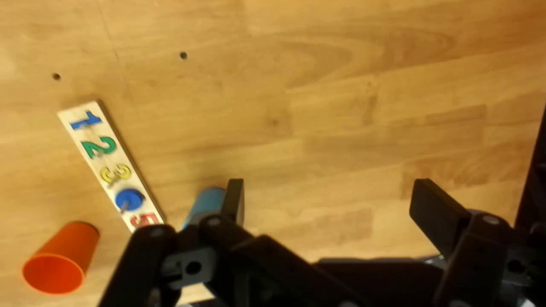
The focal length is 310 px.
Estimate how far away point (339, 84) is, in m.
0.427
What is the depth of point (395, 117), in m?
0.457
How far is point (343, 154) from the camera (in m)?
0.476
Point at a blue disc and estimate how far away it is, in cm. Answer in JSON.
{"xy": [129, 197], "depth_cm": 45.7}
